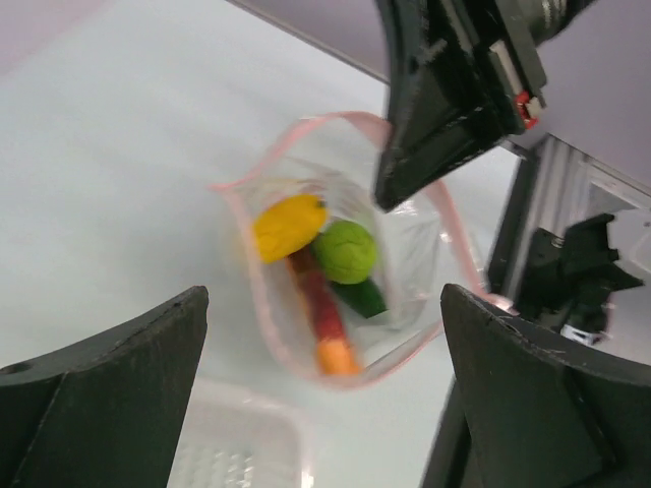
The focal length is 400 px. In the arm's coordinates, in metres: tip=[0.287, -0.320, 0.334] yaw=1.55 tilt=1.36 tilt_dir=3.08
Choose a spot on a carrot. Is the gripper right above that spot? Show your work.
Carrot: pixel (336, 356)
Spot straight below the gripper: (270, 396)
Error right in the image ≈ 0.038 m
Error up in the image ≈ 0.010 m
Image right, in the arm's axes = (cos(yaw), sin(yaw)) = (cos(1.55), sin(1.55)) = (0.021, 1.000)
Image up, in the arm's axes = (-sin(yaw), cos(yaw)) = (-1.000, 0.021)
Move = error right × image right + error up × image up = 0.038 × (0.021, 1.000) + 0.010 × (-1.000, 0.021) = (-0.009, 0.038) m
Goal = tip + move = (0.287, -0.320) + (-0.009, 0.038) = (0.278, -0.282) m
Length of the move = √((-0.009)² + 0.038²) = 0.039 m
Lined up (within 0.02 m)? 0.039 ≥ 0.02, so no
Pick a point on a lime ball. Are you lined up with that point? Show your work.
Lime ball: pixel (346, 251)
Spot straight below the gripper: (270, 396)
Error right in the image ≈ 0.067 m
Error up in the image ≈ 0.138 m
Image right, in the arm's axes = (cos(yaw), sin(yaw)) = (cos(1.55), sin(1.55)) = (0.021, 1.000)
Image up, in the arm's axes = (-sin(yaw), cos(yaw)) = (-1.000, 0.021)
Move = error right × image right + error up × image up = 0.067 × (0.021, 1.000) + 0.138 × (-1.000, 0.021) = (-0.137, 0.070) m
Goal = tip + move = (0.287, -0.320) + (-0.137, 0.070) = (0.150, -0.250) m
Length of the move = √((-0.137)² + 0.070²) = 0.154 m
Lined up (within 0.02 m)? 0.154 ≥ 0.02, so no
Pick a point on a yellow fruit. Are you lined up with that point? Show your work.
Yellow fruit: pixel (288, 226)
Spot straight below the gripper: (270, 396)
Error right in the image ≈ 0.001 m
Error up in the image ≈ 0.137 m
Image right, in the arm's axes = (cos(yaw), sin(yaw)) = (cos(1.55), sin(1.55)) = (0.021, 1.000)
Image up, in the arm's axes = (-sin(yaw), cos(yaw)) = (-1.000, 0.021)
Move = error right × image right + error up × image up = 0.001 × (0.021, 1.000) + 0.137 × (-1.000, 0.021) = (-0.137, 0.004) m
Goal = tip + move = (0.287, -0.320) + (-0.137, 0.004) = (0.150, -0.316) m
Length of the move = √((-0.137)² + 0.004²) = 0.137 m
Lined up (within 0.02 m)? 0.137 ≥ 0.02, so no
